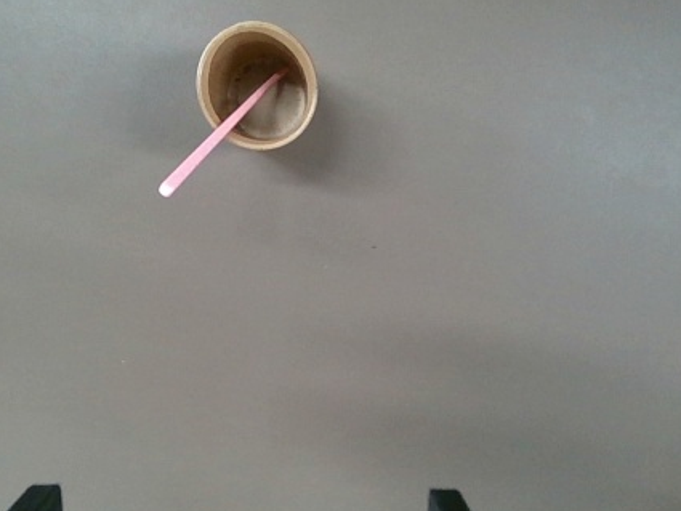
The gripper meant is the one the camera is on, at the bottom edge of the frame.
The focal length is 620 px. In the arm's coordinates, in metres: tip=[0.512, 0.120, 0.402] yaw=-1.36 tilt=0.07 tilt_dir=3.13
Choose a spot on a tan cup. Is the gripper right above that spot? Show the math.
Tan cup: pixel (247, 52)
Going straight down, the gripper lands at: (283, 260)
Error right in the image ~ -0.024 m
Error up in the image ~ 0.172 m
Image right, in the arm's axes = (cos(yaw), sin(yaw)) = (cos(-1.36), sin(-1.36)) = (0.209, -0.978)
Image up, in the arm's axes = (-sin(yaw), cos(yaw)) = (0.978, 0.209)
Move = error right * image right + error up * image up = -0.024 * (0.209, -0.978) + 0.172 * (0.978, 0.209) = (0.163, 0.059) m
New position = tip + move = (0.512, 0.120) + (0.163, 0.059) = (0.675, 0.179) m
Distance to move = sqrt(0.163**2 + 0.059**2) = 0.173 m
Lined up (within 0.02 m)? 0.173 >= 0.02, so no
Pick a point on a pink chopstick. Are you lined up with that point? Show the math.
Pink chopstick: pixel (186, 167)
Going straight down, the gripper lands at: (283, 260)
Error right in the image ~ -0.052 m
Error up in the image ~ 0.086 m
Image right, in the arm's axes = (cos(yaw), sin(yaw)) = (cos(-1.36), sin(-1.36)) = (0.209, -0.978)
Image up, in the arm's axes = (-sin(yaw), cos(yaw)) = (0.978, 0.209)
Move = error right * image right + error up * image up = -0.052 * (0.209, -0.978) + 0.086 * (0.978, 0.209) = (0.073, 0.069) m
New position = tip + move = (0.512, 0.120) + (0.073, 0.069) = (0.585, 0.189) m
Distance to move = sqrt(0.073**2 + 0.069**2) = 0.100 m
Lined up (within 0.02 m)? 0.100 >= 0.02, so no
